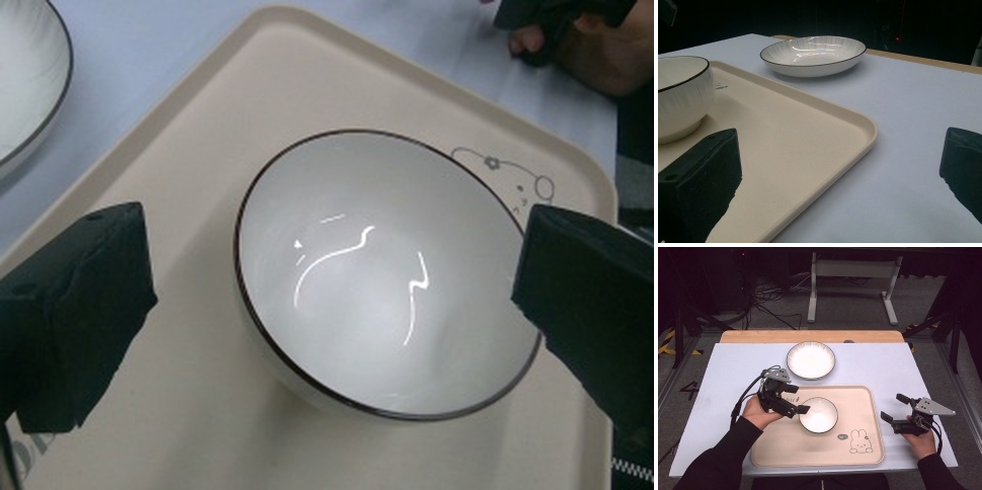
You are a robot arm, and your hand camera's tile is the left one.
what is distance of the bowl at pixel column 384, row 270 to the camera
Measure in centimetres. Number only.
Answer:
21.0
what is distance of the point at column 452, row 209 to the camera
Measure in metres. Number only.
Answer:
0.194
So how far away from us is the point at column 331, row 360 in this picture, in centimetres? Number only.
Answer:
19.9
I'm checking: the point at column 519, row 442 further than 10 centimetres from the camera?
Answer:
Yep
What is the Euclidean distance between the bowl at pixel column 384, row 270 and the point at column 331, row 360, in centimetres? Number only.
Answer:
4.8
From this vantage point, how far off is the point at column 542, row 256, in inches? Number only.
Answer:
3.6
